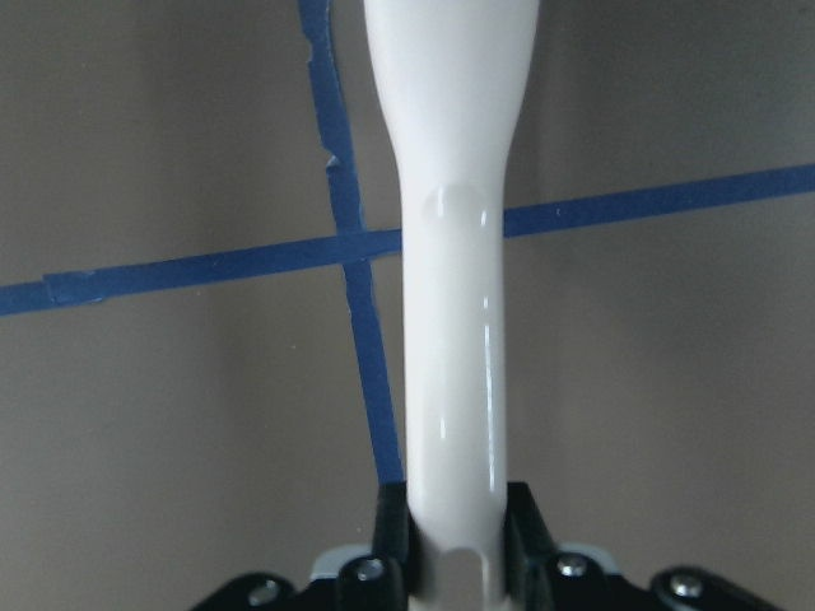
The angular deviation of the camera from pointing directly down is 18 deg.
